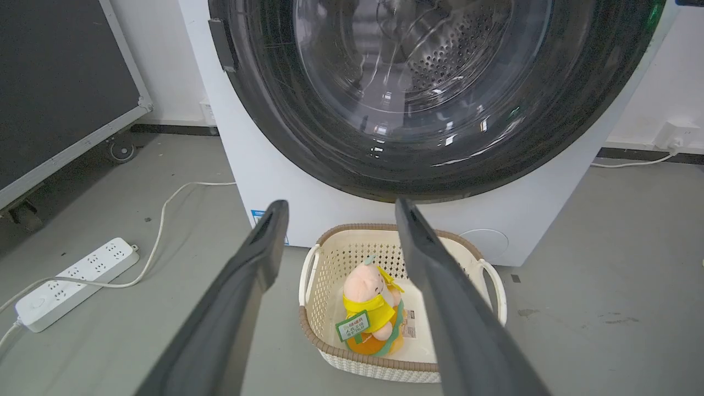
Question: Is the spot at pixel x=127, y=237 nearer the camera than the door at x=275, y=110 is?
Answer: No

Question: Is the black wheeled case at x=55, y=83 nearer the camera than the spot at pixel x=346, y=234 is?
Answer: No

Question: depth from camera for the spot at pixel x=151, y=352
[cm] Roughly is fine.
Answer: Roughly 50 cm

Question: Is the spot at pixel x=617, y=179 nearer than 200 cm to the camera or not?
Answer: Yes

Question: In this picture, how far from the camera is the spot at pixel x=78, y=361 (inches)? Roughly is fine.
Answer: Roughly 19 in

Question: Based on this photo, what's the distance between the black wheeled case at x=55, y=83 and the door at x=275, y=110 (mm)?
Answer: Roughly 828 mm

